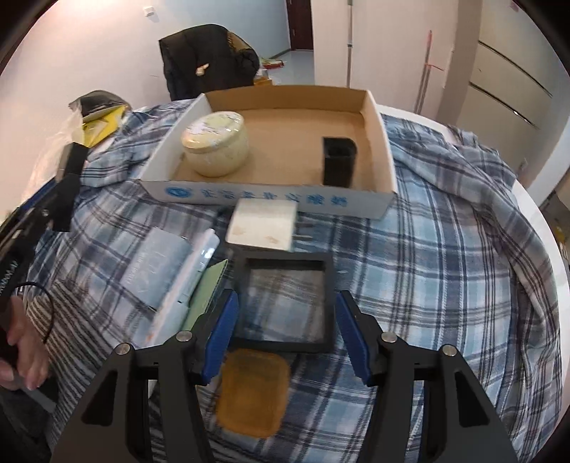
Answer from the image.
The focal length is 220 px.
viewer distance to the surface at (117, 159) (inches): 9.8
3D distance between the surface at (299, 302) and the surface at (117, 159) (inches): 13.0
nearer of the surface at (318, 156) and the surface at (300, 365): surface at (300, 365)
the surface at (284, 194) vs the surface at (370, 395) nearer: surface at (370, 395)
nearest pick (the surface at (340, 181), the surface at (299, 302)): surface at (299, 302)
estimated 3D distance, the surface at (318, 156) to the surface at (370, 395) (inches): 8.9
